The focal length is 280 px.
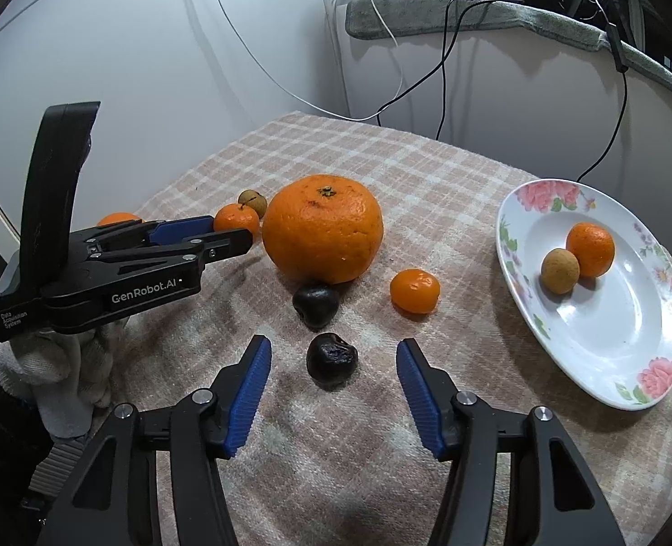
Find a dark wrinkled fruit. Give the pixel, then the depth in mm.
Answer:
(331, 360), 125 mm

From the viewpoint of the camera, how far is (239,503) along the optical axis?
0.318 feet

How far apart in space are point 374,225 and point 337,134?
23.1 centimetres

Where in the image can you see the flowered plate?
(601, 340)

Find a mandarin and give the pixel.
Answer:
[590, 249]

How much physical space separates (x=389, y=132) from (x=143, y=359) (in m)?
0.343

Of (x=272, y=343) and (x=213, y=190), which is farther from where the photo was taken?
(x=213, y=190)

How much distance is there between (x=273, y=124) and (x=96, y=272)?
385mm

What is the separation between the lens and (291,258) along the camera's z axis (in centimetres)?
15.2

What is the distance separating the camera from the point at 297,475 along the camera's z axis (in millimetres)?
106

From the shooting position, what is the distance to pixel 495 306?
149mm

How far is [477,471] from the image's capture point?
1.81 inches

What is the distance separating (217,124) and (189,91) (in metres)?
0.074

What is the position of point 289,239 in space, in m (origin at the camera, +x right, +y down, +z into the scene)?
(-0.024, -0.018, 0.146)

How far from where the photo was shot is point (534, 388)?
0.112 metres

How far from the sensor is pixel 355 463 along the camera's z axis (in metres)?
0.107

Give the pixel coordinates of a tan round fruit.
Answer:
[559,270]

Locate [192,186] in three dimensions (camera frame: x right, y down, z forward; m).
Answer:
(-0.183, -0.110, 0.310)

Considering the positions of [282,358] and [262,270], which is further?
[262,270]

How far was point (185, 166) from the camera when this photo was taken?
0.352 m

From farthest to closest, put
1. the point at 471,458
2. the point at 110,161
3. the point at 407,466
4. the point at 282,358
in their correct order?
the point at 110,161 > the point at 282,358 > the point at 407,466 > the point at 471,458
